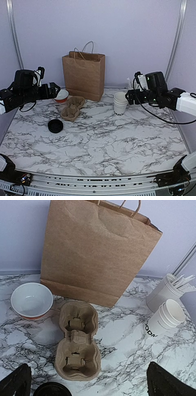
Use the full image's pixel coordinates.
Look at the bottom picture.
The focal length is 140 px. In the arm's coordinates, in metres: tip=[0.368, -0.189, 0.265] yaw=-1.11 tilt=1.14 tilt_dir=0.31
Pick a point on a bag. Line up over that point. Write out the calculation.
Bag: pixel (93, 253)
Where the gripper would land: (57, 386)
Offset right in the picture ~ 0.034 m
Offset up in the picture ~ 0.268 m
Picture right, in the arm's axes = (cos(yaw), sin(yaw)) = (cos(-1.11), sin(-1.11)) = (0.445, -0.896)
Picture up, in the arm's axes = (-sin(yaw), cos(yaw)) = (0.896, 0.445)
Move = offset right * picture right + offset up * picture up = 0.034 * (0.445, -0.896) + 0.268 * (0.896, 0.445) = (0.255, 0.089) m
Goal = tip + move = (0.368, -0.189) + (0.255, 0.089) = (0.623, -0.100) m
Length of the move = sqrt(0.255**2 + 0.089**2) = 0.270 m
Lined up before moving (within 0.02 m)? 0.270 >= 0.02, so no
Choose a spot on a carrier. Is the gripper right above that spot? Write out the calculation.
Carrier: pixel (77, 343)
Where the gripper would land: (57, 386)
Offset right in the picture ~ 0.036 m
Offset up in the picture ~ 0.106 m
Picture right, in the arm's axes = (cos(yaw), sin(yaw)) = (cos(-1.11), sin(-1.11)) = (0.445, -0.896)
Picture up, in the arm's axes = (-sin(yaw), cos(yaw)) = (0.896, 0.445)
Move = offset right * picture right + offset up * picture up = 0.036 * (0.445, -0.896) + 0.106 * (0.896, 0.445) = (0.111, 0.015) m
Goal = tip + move = (0.368, -0.189) + (0.111, 0.015) = (0.479, -0.174) m
Length of the move = sqrt(0.111**2 + 0.015**2) = 0.112 m
Lined up (within 0.02 m)? 0.112 >= 0.02, so no
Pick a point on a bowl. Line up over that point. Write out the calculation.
Bowl: pixel (32, 300)
Where the gripper would land: (57, 386)
Offset right in the picture ~ -0.100 m
Offset up in the picture ~ 0.230 m
Picture right, in the arm's axes = (cos(yaw), sin(yaw)) = (cos(-1.11), sin(-1.11)) = (0.445, -0.896)
Picture up, in the arm's axes = (-sin(yaw), cos(yaw)) = (0.896, 0.445)
Move = offset right * picture right + offset up * picture up = -0.100 * (0.445, -0.896) + 0.230 * (0.896, 0.445) = (0.162, 0.192) m
Goal = tip + move = (0.368, -0.189) + (0.162, 0.192) = (0.530, 0.003) m
Length of the move = sqrt(0.162**2 + 0.192**2) = 0.251 m
Lined up before moving (within 0.02 m)? 0.251 >= 0.02, so no
